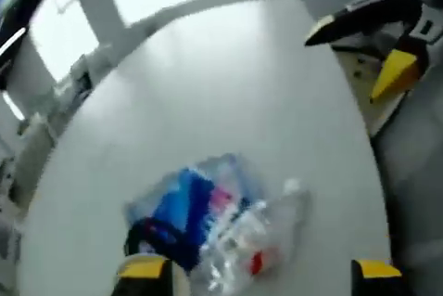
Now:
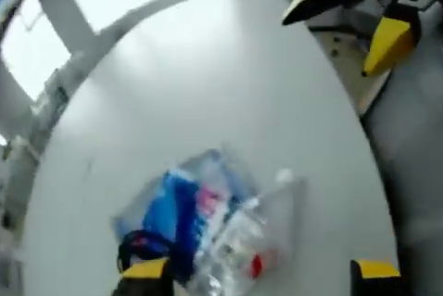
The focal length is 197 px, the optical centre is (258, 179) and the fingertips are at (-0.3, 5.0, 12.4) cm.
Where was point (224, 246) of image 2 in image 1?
[229, 240]
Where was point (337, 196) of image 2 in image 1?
[340, 208]
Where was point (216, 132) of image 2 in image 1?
[232, 138]
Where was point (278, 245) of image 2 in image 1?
[279, 243]
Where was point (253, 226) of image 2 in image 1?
[258, 226]
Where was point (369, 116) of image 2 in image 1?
[380, 137]
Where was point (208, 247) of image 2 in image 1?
[214, 241]
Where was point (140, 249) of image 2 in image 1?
[150, 235]
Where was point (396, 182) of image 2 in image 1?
[402, 204]
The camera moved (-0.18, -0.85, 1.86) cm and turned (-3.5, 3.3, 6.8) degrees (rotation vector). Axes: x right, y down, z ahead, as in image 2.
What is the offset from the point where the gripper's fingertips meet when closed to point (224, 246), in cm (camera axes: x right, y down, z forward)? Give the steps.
In image 1: (229, 240)
Lens distortion: small
With the camera's turn undone = (229, 240) rotated by (3.5, -3.3, -6.8) degrees = (225, 231)
Shift in y = 231 − 246 = -15 px
Pixels from centre = 231 − 179 = 52 px
Depth = (focal length × move down − pixels from centre × move ahead) / shift = (197 × (-0.85) − 52 × 1.86) / (-15) = (-167.45 − 96.72) / (-15) = -264.17 / (-15) = 17.6 cm
Right of the camera ≈ -3.2 cm
Down from the camera ≈ 6.2 cm
From the fingertips = (right, down, depth) − fingertips = (-3.2, 6.2, 17.6) − (-0.3, 5.0, 12.4) = (-2.9, 1.2, 5.2) cm
Between the fingers? no
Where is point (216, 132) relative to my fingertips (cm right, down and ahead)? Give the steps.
In image 1: (232, 138)
Lens distortion: small
With the camera's turn undone = (232, 138) rotated by (3.5, -3.3, -6.8) degrees = (214, 129)
Shift in y = 129 − 132 = -3 px, too small to triangulate
Depth by eye ≈ 29.9 cm
Right of the camera ≈ -6.6 cm
Down from the camera ≈ -7.5 cm
From the fingertips = (right, down, depth) − fingertips = (-6.6, -7.5, 29.9) − (-0.3, 5.0, 12.4) = (-6.3, -12.5, 17.5) cm
Between the fingers? no
